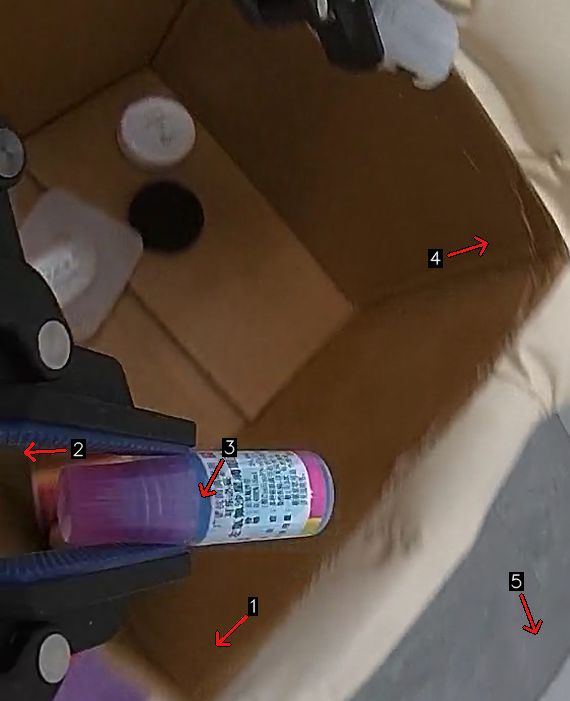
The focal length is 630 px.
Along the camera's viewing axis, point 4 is 36cm out.
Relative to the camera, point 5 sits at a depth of 108cm.
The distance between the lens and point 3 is 11cm.
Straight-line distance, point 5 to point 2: 108cm.
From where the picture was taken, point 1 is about 22cm away.
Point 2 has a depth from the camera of 38cm.
